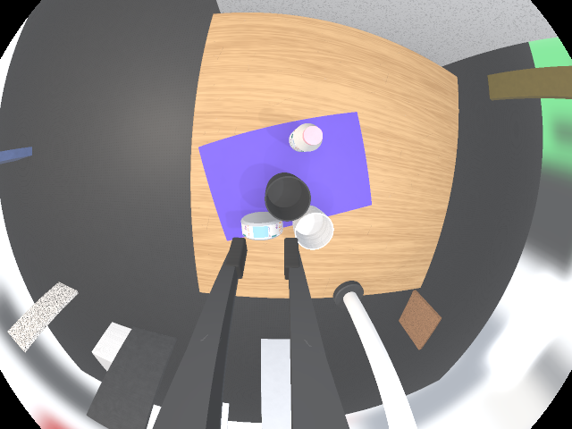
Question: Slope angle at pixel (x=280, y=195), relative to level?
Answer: 0°

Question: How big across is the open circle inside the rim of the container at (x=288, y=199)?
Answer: 8 cm

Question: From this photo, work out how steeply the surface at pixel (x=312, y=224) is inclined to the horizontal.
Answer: 0°

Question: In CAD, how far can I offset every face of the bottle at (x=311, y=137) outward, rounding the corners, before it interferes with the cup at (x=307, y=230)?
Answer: 12 cm

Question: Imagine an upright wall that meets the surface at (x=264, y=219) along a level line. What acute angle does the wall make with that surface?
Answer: 1°

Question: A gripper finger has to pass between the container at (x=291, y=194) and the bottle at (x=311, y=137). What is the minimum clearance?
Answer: 5 cm

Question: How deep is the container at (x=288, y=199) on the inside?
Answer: 8 cm

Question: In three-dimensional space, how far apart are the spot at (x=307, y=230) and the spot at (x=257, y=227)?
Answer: 14 cm

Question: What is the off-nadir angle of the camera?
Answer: 18°

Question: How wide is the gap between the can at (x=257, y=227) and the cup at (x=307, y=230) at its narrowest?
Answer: 2 cm

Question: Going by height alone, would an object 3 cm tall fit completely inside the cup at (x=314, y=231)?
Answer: yes

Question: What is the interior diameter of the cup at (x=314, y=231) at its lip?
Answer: 7 cm

